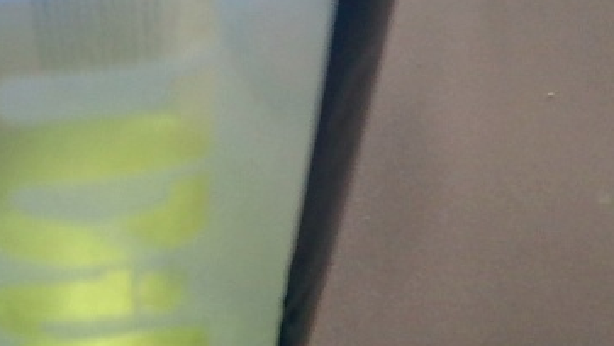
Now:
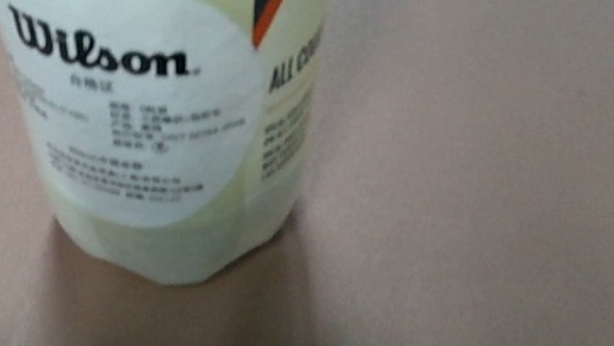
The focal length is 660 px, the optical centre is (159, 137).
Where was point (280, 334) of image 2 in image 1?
out of view
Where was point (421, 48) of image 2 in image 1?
[441, 280]
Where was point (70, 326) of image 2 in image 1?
out of view
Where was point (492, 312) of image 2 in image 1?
out of view
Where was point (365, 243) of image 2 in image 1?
out of view
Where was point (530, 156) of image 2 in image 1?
out of view
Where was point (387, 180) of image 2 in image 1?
out of view
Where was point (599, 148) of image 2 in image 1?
out of view
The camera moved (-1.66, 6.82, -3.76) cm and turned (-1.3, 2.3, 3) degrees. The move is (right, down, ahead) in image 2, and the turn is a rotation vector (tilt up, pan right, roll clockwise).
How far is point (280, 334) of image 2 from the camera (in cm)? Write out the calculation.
Match in image 1: out of view, so can't triangulate
Depth by eye ≈ 17.0 cm
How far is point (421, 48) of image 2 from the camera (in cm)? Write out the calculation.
Match in image 1: (441, 280)
Lens distortion: small
Without the rotation = (441, 280) rotated by (1.3, -2.3, -3) degrees = (416, 248)
Disparity in y = 248 − 48 = 200 px
Pixels from centre = 248 − 137 = 111 px
Depth = (focal length × move down − pixels from centre × move ahead) / disparity = (660 × 6.82 − 111 × (-3.76)) / 200 = (4501.2 − (-417.36)) / 200 = 4918.56 / 200 = 24.6 cm
